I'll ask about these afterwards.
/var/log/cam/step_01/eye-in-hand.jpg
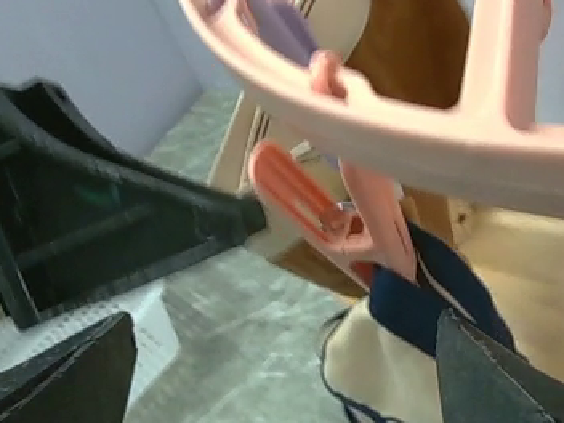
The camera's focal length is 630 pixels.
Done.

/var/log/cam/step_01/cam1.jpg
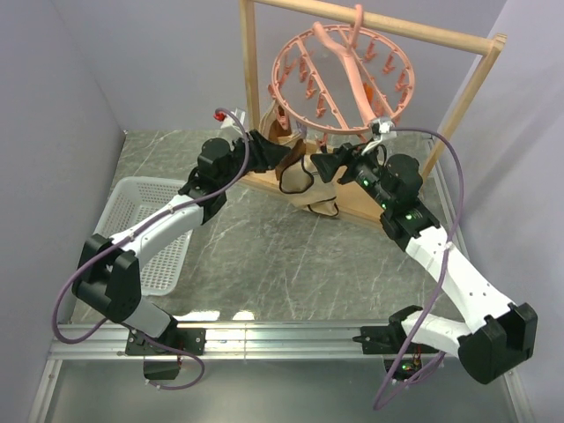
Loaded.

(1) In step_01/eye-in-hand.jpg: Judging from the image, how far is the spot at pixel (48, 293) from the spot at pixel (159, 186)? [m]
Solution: 0.055 metres
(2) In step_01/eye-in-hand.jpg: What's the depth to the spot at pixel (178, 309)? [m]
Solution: 0.669 metres
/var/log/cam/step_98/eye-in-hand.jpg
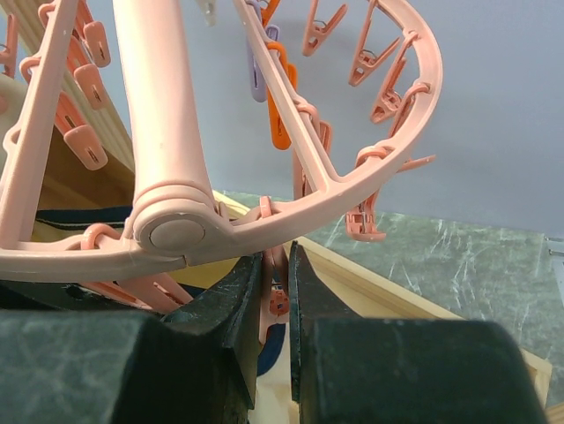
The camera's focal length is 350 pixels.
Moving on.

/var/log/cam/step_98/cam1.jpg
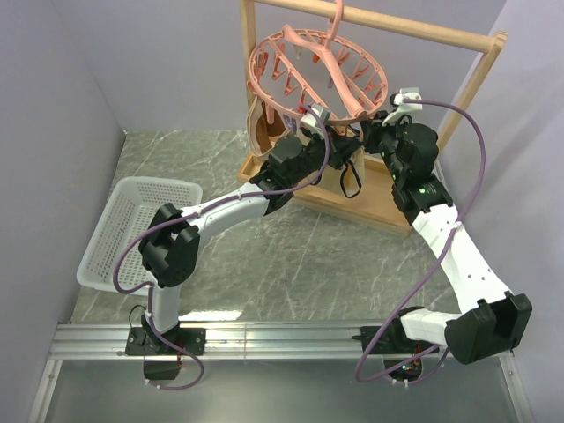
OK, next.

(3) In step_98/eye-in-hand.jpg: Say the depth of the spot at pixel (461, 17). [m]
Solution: 0.383 metres
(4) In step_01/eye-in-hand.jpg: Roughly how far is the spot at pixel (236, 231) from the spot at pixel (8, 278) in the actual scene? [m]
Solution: 0.080 metres
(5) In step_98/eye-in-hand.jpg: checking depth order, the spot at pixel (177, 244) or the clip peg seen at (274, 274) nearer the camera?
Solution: The spot at pixel (177, 244)
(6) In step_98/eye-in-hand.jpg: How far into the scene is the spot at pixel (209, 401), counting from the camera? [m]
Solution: 0.062 metres
